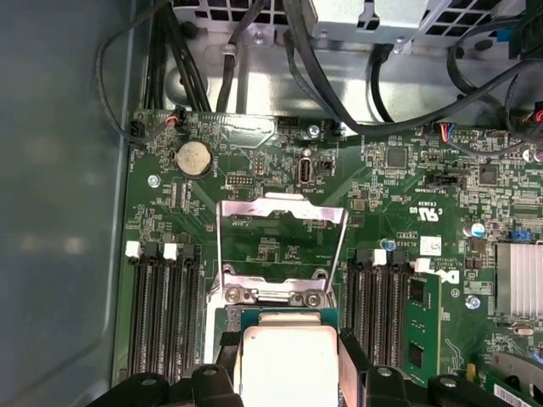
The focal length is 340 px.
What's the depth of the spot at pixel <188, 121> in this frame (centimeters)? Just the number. 20.0
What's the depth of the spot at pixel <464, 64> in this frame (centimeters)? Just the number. 22.7
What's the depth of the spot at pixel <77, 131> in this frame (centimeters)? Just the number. 15.0
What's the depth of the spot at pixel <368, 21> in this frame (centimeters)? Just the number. 12.8
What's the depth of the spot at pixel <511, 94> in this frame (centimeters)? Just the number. 20.1
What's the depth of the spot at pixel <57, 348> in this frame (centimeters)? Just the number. 14.3
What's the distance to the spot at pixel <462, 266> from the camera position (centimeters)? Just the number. 20.2
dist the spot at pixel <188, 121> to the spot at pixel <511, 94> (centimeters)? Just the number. 19.4
